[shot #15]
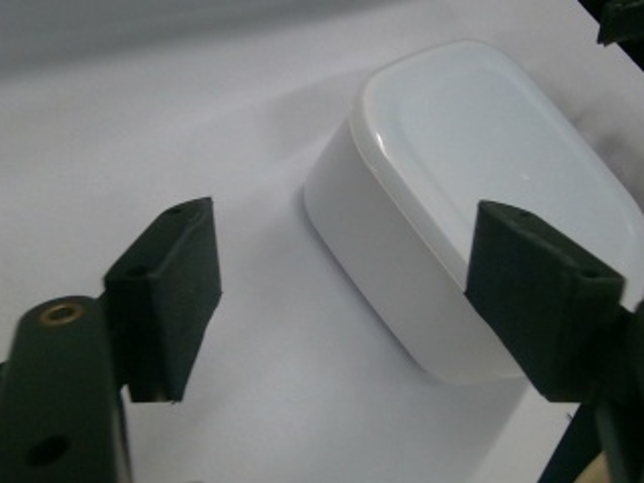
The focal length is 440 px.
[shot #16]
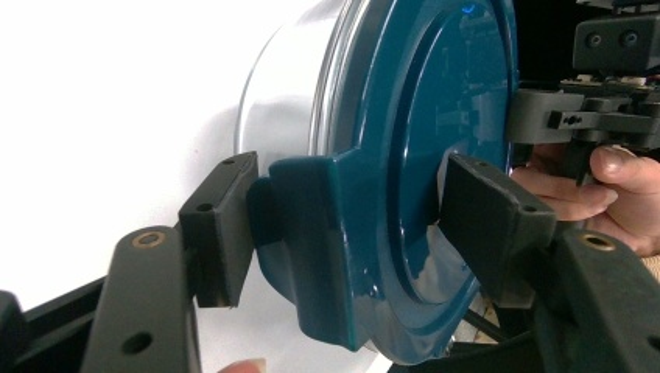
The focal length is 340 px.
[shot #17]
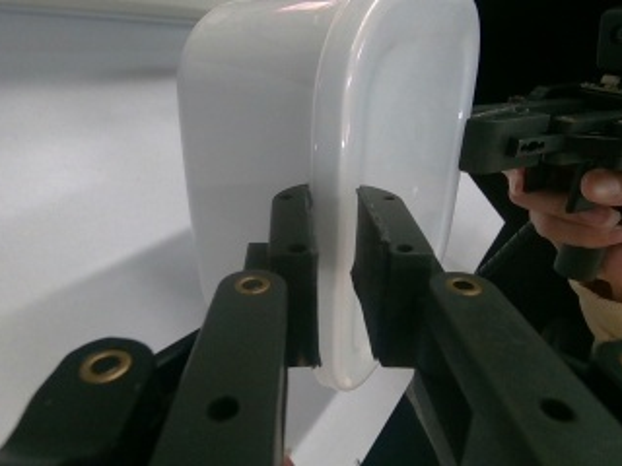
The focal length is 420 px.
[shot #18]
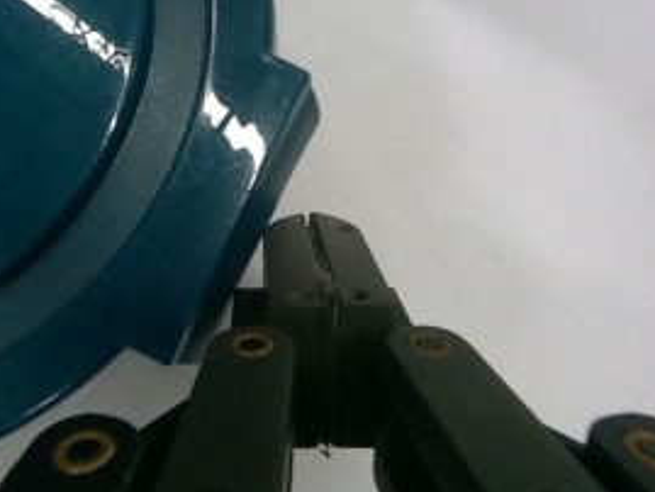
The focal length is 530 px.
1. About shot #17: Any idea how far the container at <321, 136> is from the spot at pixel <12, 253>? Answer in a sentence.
I'd say 5.4 inches.
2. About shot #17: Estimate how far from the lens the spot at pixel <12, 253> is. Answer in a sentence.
It's about 6.4 inches away.
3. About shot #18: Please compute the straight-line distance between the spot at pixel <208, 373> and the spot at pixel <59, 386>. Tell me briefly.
Roughly 1.2 inches.
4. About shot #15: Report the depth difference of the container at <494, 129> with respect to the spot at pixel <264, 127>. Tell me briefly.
-1.4 inches, approximately.
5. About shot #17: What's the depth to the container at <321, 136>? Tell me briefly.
Roughly 4.3 inches from the viewpoint.
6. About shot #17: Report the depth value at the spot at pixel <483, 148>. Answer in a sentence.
It's about 7.3 inches away.
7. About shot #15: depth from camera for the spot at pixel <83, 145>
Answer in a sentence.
I'd say 6.4 inches.
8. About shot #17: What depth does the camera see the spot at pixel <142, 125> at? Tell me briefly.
9.3 inches or so.
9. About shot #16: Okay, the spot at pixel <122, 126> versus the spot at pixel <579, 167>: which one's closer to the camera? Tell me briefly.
The spot at pixel <122, 126>, it seems.
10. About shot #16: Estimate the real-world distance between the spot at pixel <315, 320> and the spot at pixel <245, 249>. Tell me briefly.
About 1.1 inches apart.
